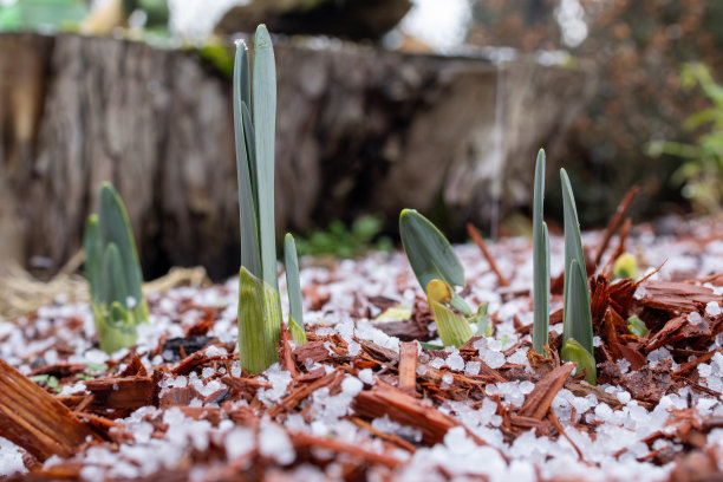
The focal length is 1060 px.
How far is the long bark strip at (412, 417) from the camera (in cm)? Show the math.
Edges: (358, 393), (449, 429)
Real size: about 3.1 cm
Size in pixels = sqrt((449 - 358)^2 + (429 - 393)^2) = 98 px
Depth = focal length * real size / size in pixels = 1060 * 3.1 / 98 = 33.5 cm
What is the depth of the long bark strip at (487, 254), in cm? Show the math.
Edges: (468, 223), (505, 286)
Real size: about 3.4 cm
Size in pixels = sqrt((505 - 468)^2 + (286 - 223)^2) = 73 px
Depth = focal length * real size / size in pixels = 1060 * 3.4 / 73 = 49.4 cm
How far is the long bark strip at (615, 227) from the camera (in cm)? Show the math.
Edges: (637, 185), (594, 265)
Real size: about 4.1 cm
Size in pixels = sqrt((637 - 594)^2 + (265 - 185)^2) = 91 px
Depth = focal length * real size / size in pixels = 1060 * 4.1 / 91 = 47.8 cm
